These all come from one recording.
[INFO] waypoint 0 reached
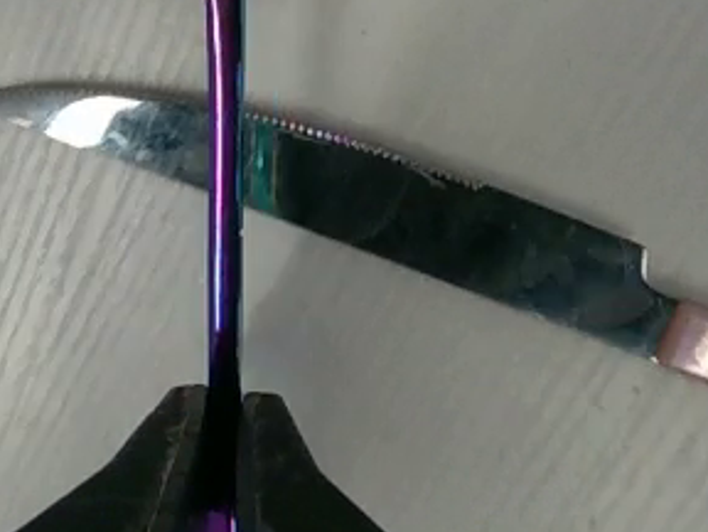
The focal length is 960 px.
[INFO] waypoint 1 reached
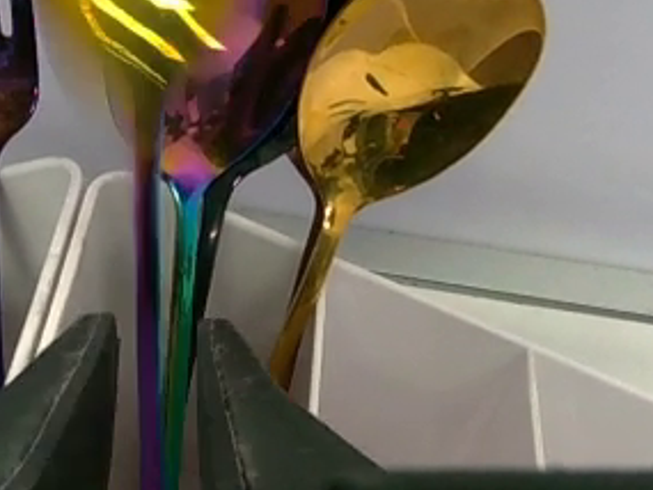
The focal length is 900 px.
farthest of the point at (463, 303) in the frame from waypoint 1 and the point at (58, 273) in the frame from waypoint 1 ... the point at (463, 303) in the frame from waypoint 1
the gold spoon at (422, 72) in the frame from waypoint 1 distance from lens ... 15.6 centimeters
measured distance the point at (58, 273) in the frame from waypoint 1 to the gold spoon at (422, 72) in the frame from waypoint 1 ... 7.3 centimeters
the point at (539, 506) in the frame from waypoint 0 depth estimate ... 17.4 centimeters
